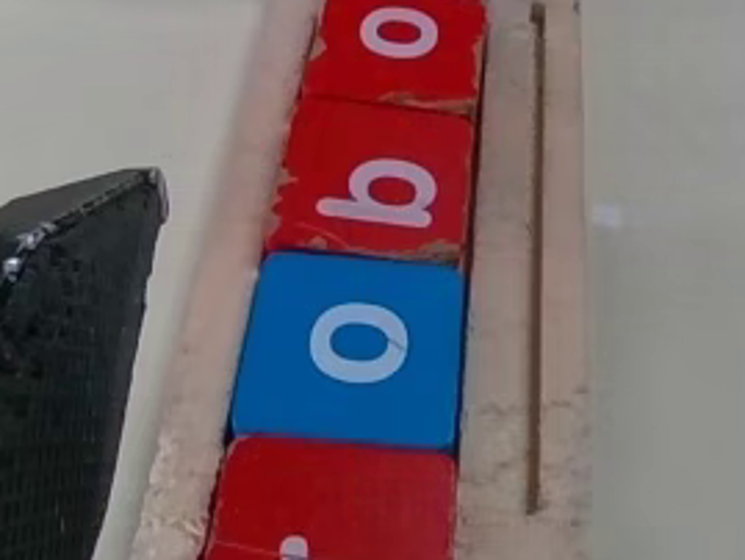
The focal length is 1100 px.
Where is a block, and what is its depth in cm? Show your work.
Pixel: (355, 336)
Edges: (245, 341), (460, 359)
Size in pixels = √((460 - 245)² + (359 - 341)²) = 216 px
Real size ≈ 3.1 cm
Distance from the camera = focal length × real size / size in pixels = 1100 × 3.1 / 216 = 15.8 cm
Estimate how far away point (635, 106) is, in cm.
20.4
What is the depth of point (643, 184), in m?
0.191
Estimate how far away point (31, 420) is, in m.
0.073
